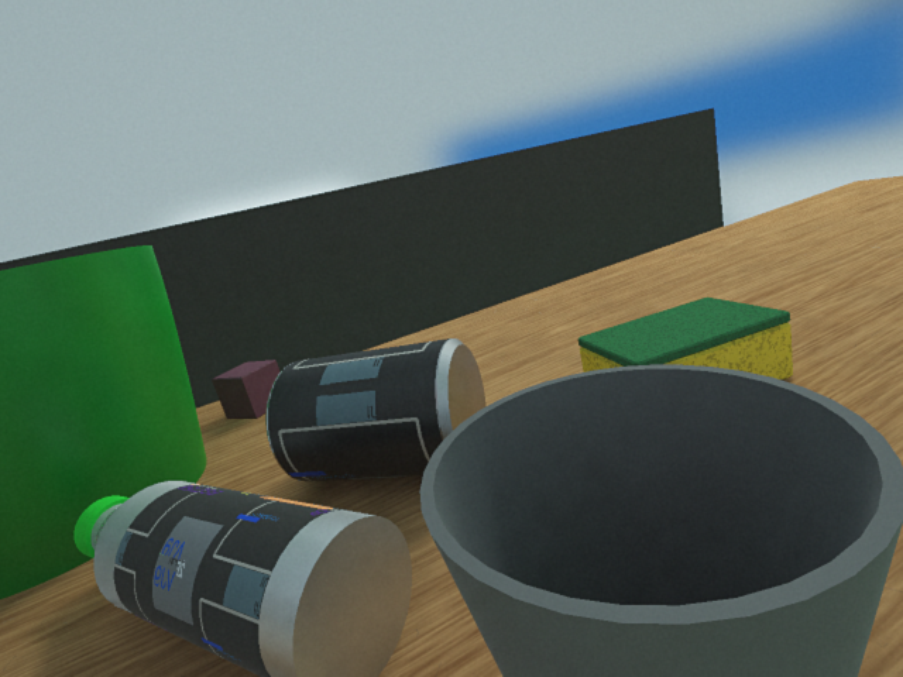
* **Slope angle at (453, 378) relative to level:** 89 degrees
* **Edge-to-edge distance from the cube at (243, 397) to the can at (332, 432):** 13.5 cm
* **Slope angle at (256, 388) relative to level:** 90 degrees
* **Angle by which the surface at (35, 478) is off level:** 82 degrees
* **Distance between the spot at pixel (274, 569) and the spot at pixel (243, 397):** 31.6 cm
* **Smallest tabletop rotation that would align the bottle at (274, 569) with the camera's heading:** 56 degrees
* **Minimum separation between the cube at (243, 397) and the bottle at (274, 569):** 17.3 cm
